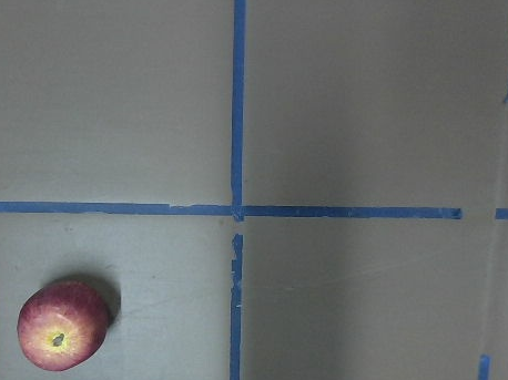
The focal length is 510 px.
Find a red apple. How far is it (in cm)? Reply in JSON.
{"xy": [63, 320], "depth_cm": 43.5}
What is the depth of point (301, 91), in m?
0.456
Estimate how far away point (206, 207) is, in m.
0.474
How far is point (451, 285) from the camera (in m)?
0.481
